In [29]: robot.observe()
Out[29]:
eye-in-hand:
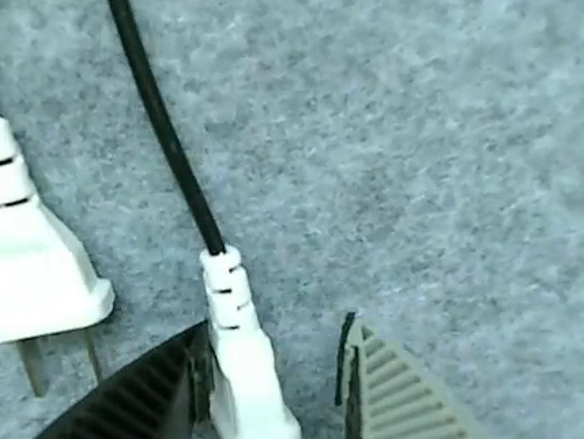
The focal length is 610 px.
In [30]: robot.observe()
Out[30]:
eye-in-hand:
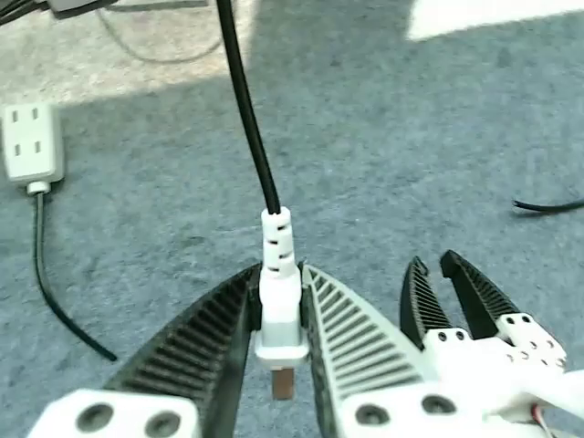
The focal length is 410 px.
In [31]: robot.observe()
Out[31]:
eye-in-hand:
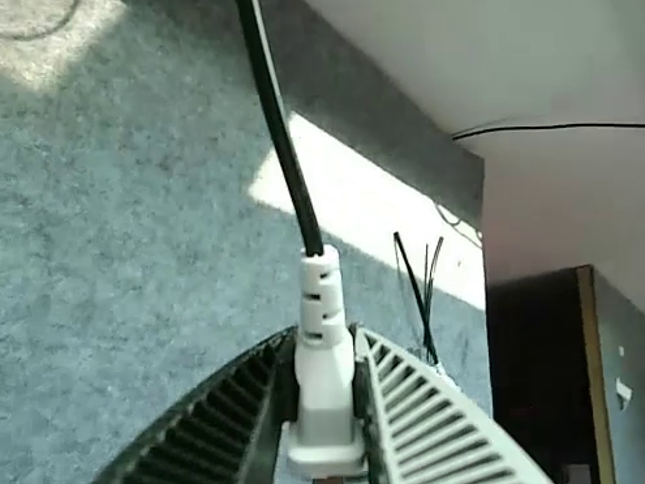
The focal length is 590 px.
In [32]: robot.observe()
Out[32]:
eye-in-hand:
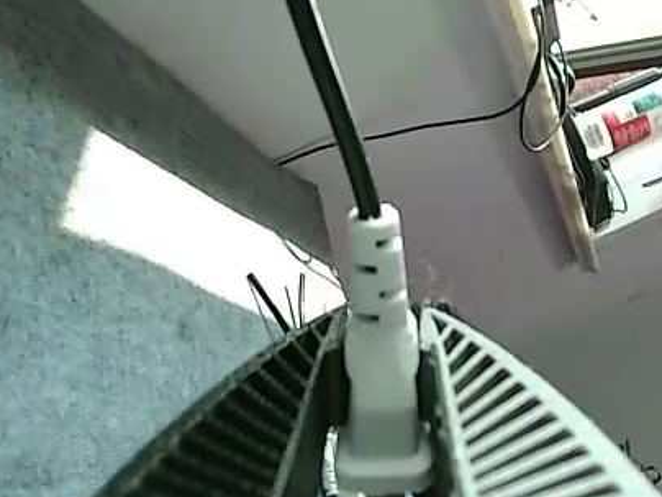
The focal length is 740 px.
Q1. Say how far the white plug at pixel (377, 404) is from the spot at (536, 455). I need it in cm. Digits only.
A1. 3.3

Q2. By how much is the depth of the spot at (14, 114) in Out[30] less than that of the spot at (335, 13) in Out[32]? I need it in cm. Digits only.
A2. 21.6

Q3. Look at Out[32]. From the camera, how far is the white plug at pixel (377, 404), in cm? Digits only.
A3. 11.8

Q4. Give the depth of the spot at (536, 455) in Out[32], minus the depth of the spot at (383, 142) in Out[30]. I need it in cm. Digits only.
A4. -23.3

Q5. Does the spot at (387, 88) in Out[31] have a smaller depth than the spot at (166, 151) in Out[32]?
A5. no

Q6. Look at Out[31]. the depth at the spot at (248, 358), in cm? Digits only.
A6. 11.8

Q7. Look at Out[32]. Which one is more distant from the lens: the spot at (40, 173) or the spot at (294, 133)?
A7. spot at (294, 133)

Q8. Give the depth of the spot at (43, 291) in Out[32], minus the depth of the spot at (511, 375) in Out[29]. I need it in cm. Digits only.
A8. 19.0

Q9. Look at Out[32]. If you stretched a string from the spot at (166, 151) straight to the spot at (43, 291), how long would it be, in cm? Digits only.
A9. 16.7

